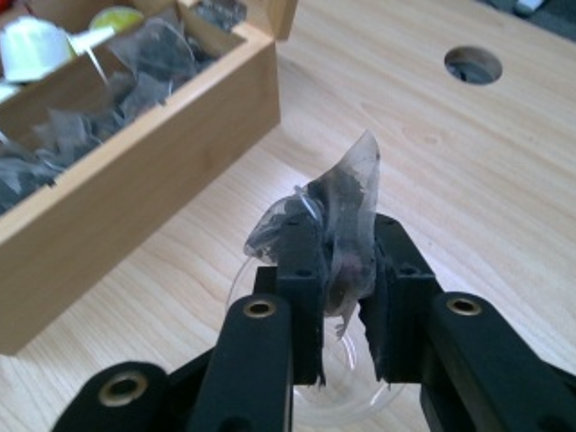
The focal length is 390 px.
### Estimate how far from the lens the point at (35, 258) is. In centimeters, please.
19.7 cm

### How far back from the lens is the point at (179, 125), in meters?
0.220 m

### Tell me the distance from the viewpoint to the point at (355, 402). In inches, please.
8.2 in

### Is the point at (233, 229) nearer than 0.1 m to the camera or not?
no

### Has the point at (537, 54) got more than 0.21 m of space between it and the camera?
yes

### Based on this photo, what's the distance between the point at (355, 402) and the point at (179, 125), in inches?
7.1 in

